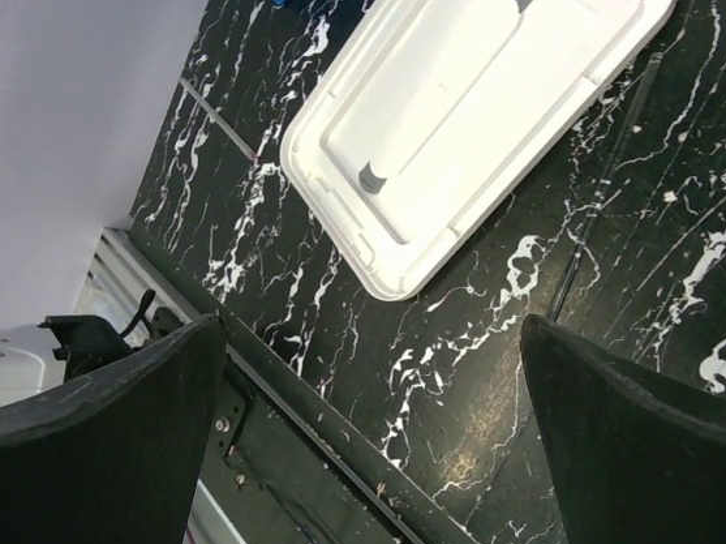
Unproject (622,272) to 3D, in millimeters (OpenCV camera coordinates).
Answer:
(159, 0, 306)

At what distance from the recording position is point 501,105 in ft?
1.20

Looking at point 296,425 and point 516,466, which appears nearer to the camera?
point 516,466

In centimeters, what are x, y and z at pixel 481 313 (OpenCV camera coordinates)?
(8.5, 3.0, 36.2)

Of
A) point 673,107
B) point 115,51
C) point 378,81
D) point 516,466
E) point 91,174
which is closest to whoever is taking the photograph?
point 673,107

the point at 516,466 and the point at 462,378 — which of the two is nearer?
the point at 516,466

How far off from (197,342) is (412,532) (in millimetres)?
323

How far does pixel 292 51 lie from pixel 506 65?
0.25m

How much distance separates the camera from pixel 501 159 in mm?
355

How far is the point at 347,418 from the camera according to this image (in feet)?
1.40

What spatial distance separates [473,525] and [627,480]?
0.973ft

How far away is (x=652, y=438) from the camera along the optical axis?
0.08m

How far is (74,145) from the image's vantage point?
0.67 metres

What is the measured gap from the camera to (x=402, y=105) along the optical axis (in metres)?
0.42

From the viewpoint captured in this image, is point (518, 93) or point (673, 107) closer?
point (673, 107)

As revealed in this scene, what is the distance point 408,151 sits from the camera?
0.41m

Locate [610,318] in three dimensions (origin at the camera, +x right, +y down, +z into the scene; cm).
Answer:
(15.2, 2.9, 30.7)

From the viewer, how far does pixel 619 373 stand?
9.6cm

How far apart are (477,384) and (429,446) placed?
0.06m

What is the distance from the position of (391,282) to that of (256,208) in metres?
0.20

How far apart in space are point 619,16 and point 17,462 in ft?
1.23

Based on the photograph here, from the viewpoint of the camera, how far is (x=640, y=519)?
82 mm

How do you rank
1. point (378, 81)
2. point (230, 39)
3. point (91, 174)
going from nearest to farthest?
point (378, 81), point (230, 39), point (91, 174)
